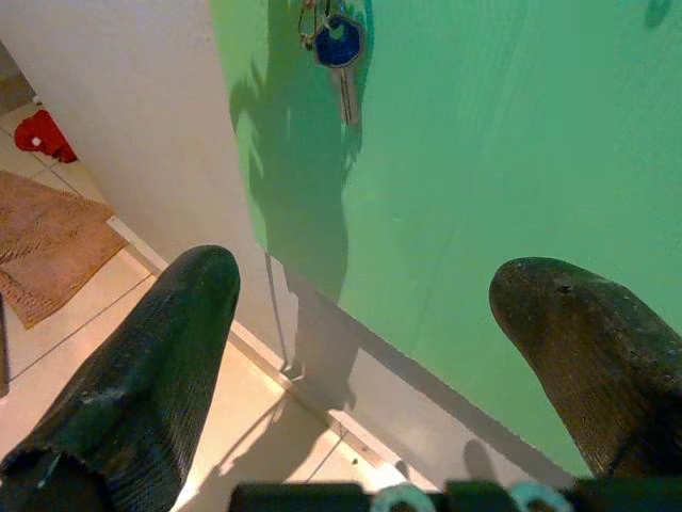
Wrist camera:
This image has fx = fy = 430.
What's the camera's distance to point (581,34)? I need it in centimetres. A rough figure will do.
Close to 13cm.
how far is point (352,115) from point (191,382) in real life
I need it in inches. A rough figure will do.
It comes to 7in.
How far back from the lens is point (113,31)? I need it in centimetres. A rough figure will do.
Its depth is about 36cm.
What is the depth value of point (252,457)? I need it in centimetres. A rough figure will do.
Somewhere near 72cm.
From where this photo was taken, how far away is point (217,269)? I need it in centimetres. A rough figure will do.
Maybe 9cm.
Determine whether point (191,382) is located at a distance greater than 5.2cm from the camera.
Yes
